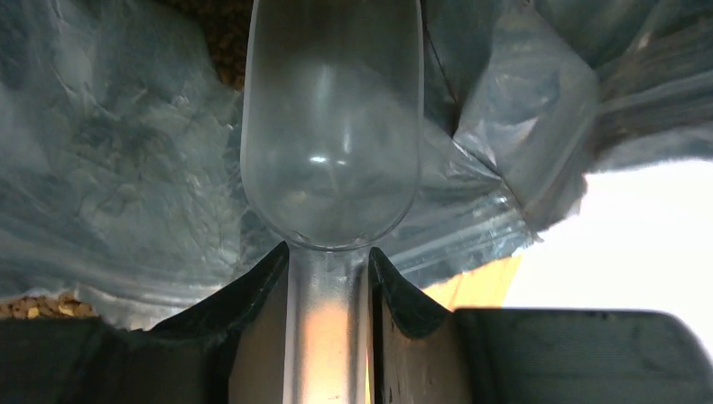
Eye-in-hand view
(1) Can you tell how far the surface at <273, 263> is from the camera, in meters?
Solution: Approximately 0.115 meters.
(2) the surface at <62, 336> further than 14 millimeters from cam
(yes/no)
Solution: Yes.
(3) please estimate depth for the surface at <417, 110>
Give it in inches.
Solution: Approximately 5.7 inches.
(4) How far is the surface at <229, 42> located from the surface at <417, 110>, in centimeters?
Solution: Approximately 11.6 centimeters.
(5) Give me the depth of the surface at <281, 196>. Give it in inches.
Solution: Approximately 5.3 inches.
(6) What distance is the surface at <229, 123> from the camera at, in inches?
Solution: Approximately 7.8 inches.
